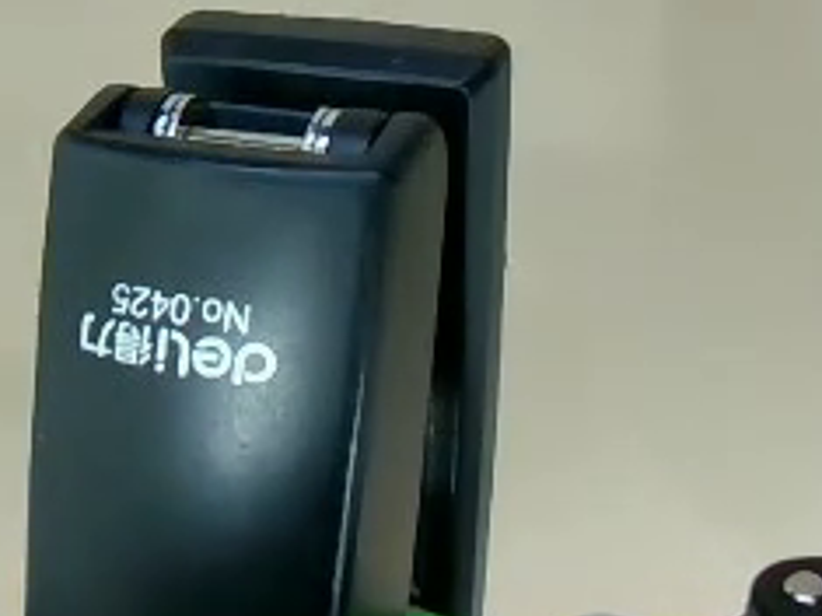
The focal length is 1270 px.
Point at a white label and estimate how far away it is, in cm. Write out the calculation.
Location: (162, 330)
Edges: (81, 318), (271, 348)
Size in pixels = sqrt((271 - 81)^2 + (348 - 318)^2) = 192 px
Actual size: about 1.5 cm
Distance from the camera = focal length * actual size / size in pixels = 1270 * 1.5 / 192 = 9.9 cm
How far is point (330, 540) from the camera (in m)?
0.092
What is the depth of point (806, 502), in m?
0.337
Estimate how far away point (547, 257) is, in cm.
34.0
